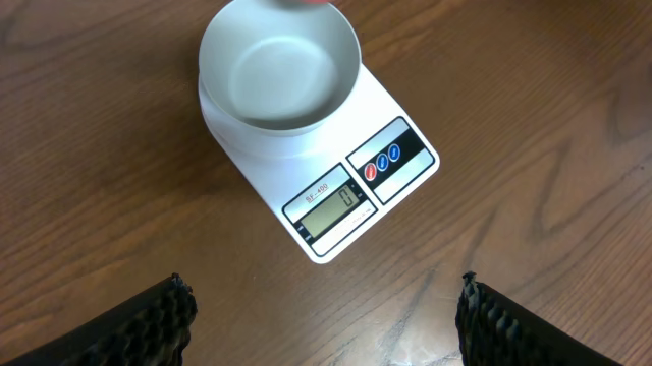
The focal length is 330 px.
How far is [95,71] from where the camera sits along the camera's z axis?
0.32 m

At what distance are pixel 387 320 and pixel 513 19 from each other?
1.141ft

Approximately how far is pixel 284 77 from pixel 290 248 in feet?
0.50

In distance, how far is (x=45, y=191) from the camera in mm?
295

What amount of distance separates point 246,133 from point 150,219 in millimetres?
123

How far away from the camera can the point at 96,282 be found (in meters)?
0.28

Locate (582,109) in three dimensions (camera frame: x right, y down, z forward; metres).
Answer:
(0.268, -0.078, 0.346)

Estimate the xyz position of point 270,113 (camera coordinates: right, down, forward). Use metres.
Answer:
(-0.049, -0.060, 0.281)

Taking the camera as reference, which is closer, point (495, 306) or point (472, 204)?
point (495, 306)

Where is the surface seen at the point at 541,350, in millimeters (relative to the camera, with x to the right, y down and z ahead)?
(42, 33, 65)

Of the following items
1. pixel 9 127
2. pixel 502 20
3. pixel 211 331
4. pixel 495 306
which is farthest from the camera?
pixel 502 20

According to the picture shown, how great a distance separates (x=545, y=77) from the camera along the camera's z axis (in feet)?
1.15

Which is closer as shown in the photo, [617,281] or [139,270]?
[139,270]

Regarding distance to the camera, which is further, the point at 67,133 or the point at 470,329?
the point at 67,133

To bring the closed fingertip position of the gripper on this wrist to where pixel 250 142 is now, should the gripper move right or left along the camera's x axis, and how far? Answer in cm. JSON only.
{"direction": "left", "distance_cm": 6.3}

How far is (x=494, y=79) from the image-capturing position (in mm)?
347

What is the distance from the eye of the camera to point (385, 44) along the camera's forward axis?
1.138 ft

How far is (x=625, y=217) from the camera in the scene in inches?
12.78

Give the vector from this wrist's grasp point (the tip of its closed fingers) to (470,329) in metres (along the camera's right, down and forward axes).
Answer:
(0.042, 0.009, 0.000)

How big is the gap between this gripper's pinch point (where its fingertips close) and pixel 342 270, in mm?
208

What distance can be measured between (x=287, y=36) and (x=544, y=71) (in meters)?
0.28

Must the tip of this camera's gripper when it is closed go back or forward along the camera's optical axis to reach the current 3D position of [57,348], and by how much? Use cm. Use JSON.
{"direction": "back", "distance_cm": 3.8}

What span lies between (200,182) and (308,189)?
0.336 feet

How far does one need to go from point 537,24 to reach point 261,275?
1.298 feet

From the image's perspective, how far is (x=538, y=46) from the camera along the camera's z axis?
0.36 meters

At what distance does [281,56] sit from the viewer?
0.29 metres

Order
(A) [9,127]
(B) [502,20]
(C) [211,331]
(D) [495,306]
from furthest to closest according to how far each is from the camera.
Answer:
(B) [502,20] > (A) [9,127] > (C) [211,331] > (D) [495,306]
